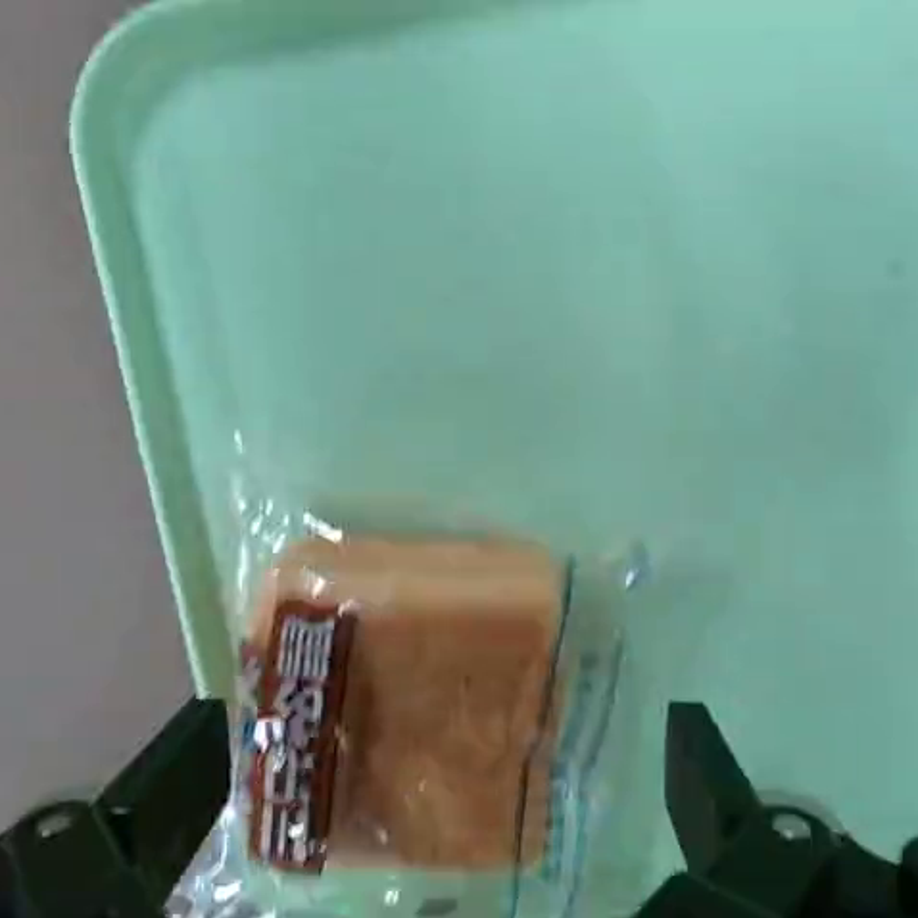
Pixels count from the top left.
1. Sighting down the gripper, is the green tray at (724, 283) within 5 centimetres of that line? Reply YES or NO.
NO
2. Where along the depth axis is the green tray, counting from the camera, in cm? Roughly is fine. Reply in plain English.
The depth of the green tray is 20 centimetres.
